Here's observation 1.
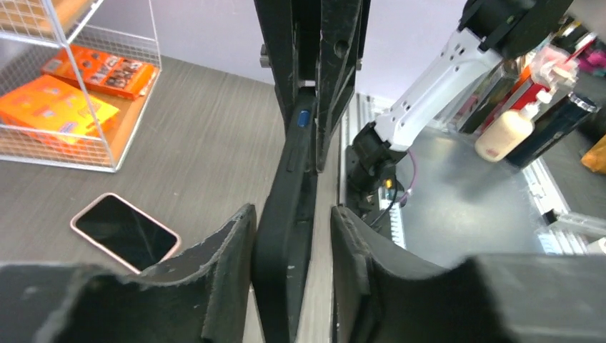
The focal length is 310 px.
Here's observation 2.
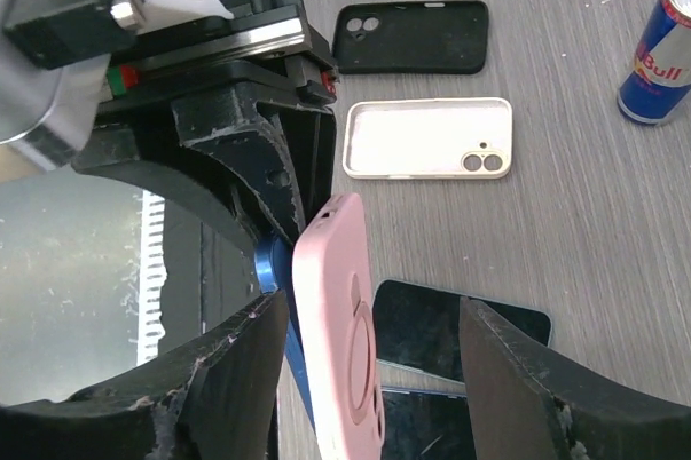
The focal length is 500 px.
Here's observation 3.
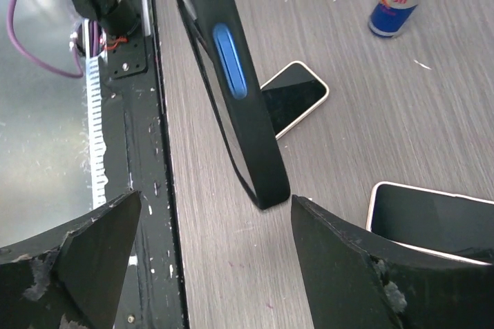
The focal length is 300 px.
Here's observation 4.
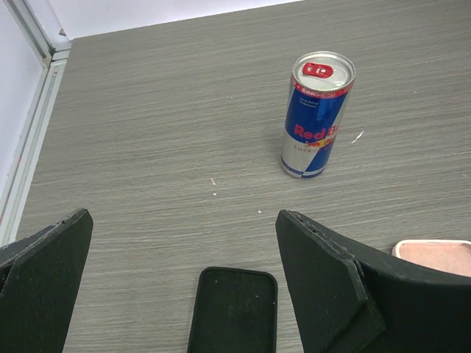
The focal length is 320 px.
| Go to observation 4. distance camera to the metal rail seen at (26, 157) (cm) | 47 |
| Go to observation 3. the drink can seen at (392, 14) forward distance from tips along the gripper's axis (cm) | 31 |
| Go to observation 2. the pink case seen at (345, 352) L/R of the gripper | left |
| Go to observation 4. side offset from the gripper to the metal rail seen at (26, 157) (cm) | 25 left |
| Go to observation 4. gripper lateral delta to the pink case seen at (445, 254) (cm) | 24 right |
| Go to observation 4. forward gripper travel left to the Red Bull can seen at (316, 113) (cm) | 14 |
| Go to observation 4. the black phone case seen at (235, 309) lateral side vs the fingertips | right |
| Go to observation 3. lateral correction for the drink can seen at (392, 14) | right |
